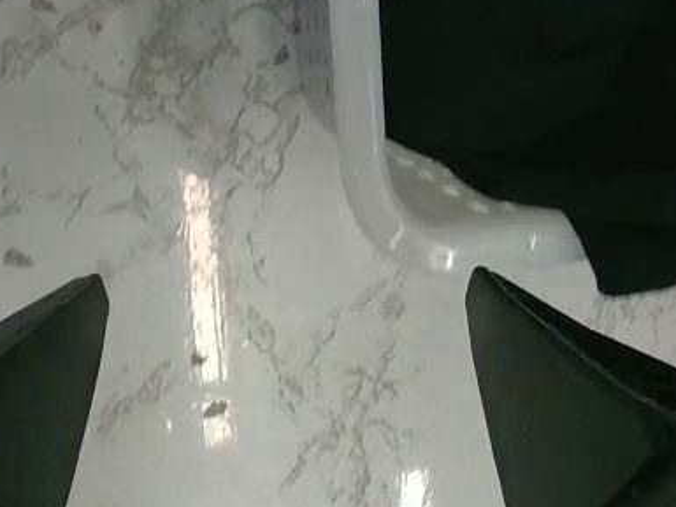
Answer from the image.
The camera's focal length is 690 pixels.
Prompt: I'd like the distance from the camera to point <594, 372>.
Response: 3.7 inches

Prompt: What's the range from the camera to point <485, 113>?
Response: 7.6 inches

Prompt: For point <109, 121> and point <443, 95>, whose distance to the camera is larger?
Response: point <109, 121>

Prompt: Point <109, 121> to point <485, 113>, how far?
Response: 5.3 inches

